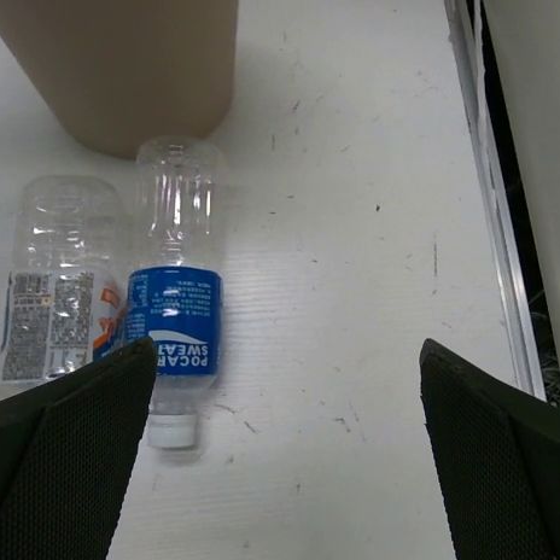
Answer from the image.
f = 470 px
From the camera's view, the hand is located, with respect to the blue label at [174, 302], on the right.
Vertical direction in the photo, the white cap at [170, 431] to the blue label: up.
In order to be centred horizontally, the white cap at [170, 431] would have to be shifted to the right.
